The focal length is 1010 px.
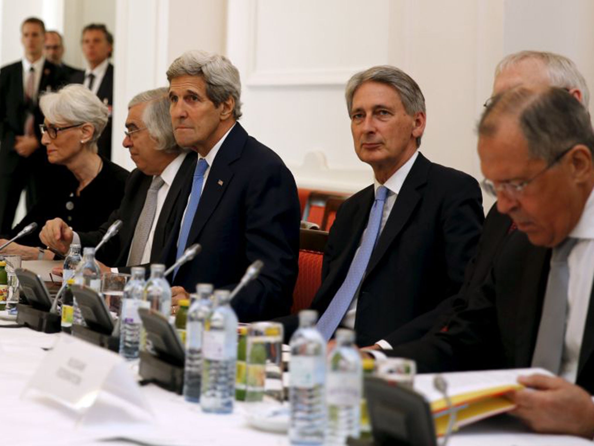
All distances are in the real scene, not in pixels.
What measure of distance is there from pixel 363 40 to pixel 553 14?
1547mm

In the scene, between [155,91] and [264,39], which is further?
[264,39]

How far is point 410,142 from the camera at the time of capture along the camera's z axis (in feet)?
10.4

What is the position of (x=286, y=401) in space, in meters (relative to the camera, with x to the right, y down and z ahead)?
(-0.02, 0.33, 1.88)

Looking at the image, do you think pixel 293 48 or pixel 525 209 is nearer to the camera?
pixel 525 209

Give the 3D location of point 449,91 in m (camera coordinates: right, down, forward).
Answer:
(0.61, -0.52, 4.04)

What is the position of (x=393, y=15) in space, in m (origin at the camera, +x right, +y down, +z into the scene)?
(0.41, -0.87, 4.27)

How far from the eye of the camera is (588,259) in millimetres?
2029

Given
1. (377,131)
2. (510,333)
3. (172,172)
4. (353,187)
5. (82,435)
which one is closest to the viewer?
(82,435)

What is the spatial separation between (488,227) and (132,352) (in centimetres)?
96

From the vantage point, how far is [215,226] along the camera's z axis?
333 cm

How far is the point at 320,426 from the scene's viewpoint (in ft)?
5.28

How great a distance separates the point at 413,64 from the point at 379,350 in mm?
2079

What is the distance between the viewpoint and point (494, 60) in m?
3.82

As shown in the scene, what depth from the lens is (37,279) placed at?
2.77 metres

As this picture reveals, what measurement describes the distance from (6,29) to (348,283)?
732cm

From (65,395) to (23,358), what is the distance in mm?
564

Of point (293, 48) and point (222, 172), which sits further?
point (293, 48)

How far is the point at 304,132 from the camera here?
18.0 ft

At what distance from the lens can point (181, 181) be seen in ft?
12.6

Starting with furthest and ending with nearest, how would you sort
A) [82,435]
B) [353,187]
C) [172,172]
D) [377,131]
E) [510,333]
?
[353,187], [172,172], [377,131], [510,333], [82,435]

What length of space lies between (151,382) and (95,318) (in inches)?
16.5

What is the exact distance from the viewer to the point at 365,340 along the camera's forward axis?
297 cm
